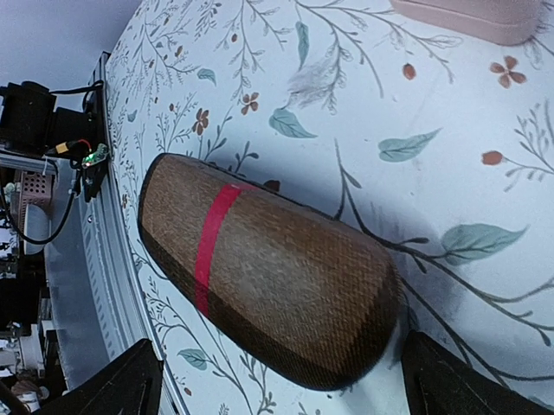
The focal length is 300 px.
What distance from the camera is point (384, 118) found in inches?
4.44

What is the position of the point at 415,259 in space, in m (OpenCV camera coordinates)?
(0.050, 0.020, 0.100)

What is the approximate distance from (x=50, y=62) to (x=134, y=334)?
0.51m

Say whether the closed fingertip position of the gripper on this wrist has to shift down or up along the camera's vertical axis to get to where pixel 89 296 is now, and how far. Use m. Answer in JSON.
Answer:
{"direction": "down", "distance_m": 0.064}

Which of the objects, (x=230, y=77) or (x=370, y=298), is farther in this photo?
(x=230, y=77)

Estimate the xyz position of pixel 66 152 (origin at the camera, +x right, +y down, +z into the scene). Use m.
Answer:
(-0.263, -0.066, 0.297)

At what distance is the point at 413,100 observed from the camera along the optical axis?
0.346 ft

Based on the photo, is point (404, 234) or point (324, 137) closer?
point (404, 234)

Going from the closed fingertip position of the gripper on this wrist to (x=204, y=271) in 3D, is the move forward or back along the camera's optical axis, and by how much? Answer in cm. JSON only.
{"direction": "forward", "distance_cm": 1.8}

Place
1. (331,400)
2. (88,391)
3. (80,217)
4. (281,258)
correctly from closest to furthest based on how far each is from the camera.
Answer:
1. (88,391)
2. (281,258)
3. (331,400)
4. (80,217)

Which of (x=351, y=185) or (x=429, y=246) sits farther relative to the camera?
(x=351, y=185)

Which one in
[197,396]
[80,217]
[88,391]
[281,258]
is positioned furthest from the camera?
[80,217]

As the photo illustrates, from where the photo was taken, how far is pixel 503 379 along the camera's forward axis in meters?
0.07

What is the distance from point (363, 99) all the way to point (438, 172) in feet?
0.15

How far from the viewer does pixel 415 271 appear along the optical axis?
9.9 centimetres

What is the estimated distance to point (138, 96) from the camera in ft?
0.90

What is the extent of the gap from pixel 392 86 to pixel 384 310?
89mm

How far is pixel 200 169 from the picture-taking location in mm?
130

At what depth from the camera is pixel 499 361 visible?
0.07 metres

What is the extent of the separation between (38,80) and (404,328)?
26.05 inches

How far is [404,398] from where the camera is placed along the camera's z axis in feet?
0.30

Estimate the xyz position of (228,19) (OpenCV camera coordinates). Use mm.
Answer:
(-37, -141, 191)

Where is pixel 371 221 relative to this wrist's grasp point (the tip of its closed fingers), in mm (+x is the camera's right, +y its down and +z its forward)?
(35, -46, 19)

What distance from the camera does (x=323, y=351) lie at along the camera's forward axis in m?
0.08

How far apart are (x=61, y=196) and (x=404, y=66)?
0.62m

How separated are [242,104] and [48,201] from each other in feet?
2.23

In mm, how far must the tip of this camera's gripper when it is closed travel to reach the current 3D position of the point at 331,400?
46
